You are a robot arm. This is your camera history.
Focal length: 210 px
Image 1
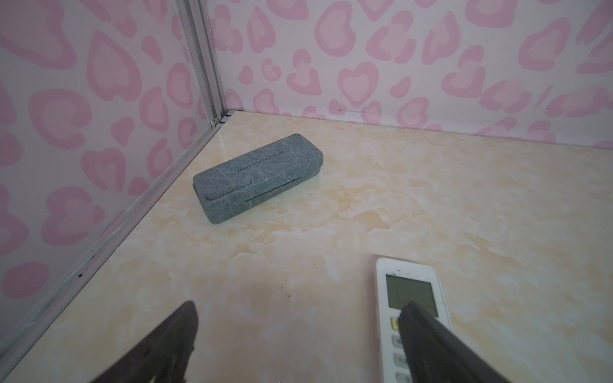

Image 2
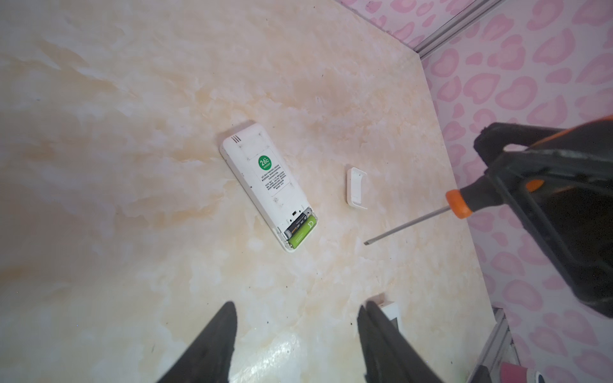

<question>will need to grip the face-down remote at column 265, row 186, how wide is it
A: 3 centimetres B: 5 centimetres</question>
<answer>B</answer>
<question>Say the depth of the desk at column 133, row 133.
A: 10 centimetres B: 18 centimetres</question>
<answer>B</answer>
